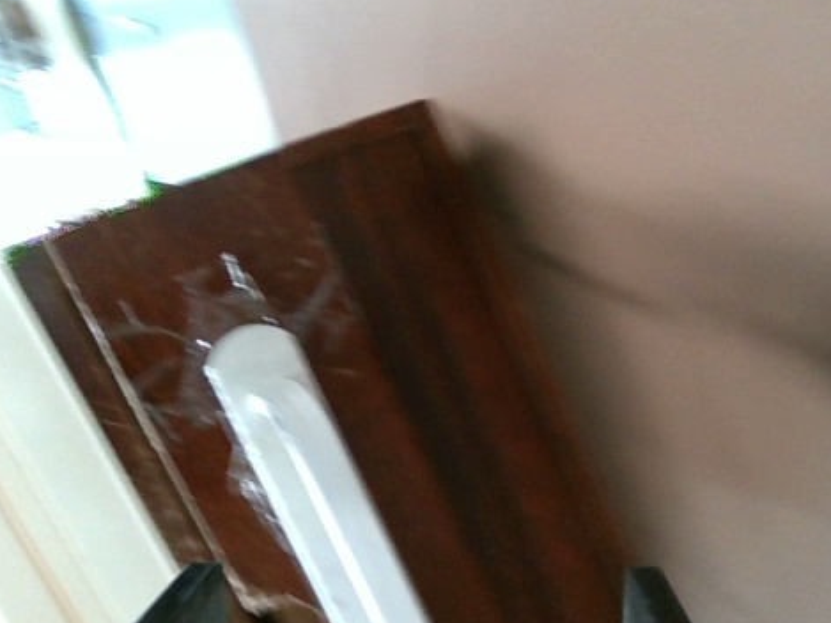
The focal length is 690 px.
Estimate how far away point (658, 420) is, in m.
0.337
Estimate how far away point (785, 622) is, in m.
0.329
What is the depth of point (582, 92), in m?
0.275
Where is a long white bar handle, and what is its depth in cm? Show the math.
Location: (307, 471)
Endpoints: (298, 560), (381, 520)
Span in the image = sqrt((381 - 298)^2 + (560 - 520)^2) = 92 px
Physical span ≈ 4.0 cm
Distance from the camera = focal length * physical span / span in the image = 690 * 4.0 / 92 = 30.0 cm
